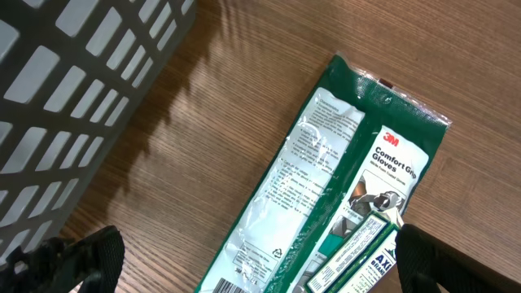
Operator: Is the gripper pointing at the packet at (279, 231) tightly enough, meaning within 0.05 meters?
Robot: no
Operator: how much further does the gripper need to advance to be level with the packet at (279, 231)
Use m. Round it. Digits only.
Robot: 0.10
